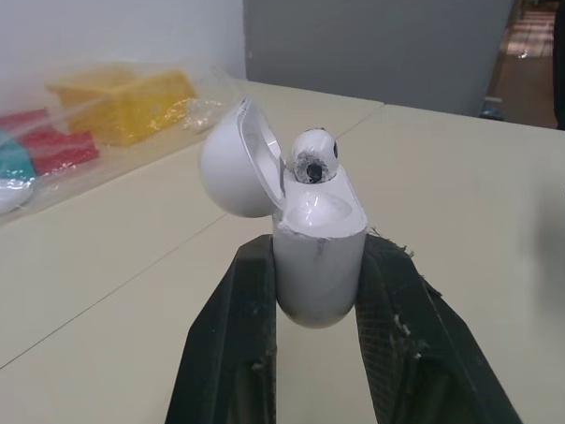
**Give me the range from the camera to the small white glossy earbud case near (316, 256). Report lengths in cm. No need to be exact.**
7 cm

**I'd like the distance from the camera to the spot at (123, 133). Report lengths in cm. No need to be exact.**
47 cm

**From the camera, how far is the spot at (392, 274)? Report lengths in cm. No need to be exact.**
7 cm

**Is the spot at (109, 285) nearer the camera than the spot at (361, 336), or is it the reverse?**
the spot at (361, 336)

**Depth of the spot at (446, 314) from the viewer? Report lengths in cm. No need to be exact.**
6 cm

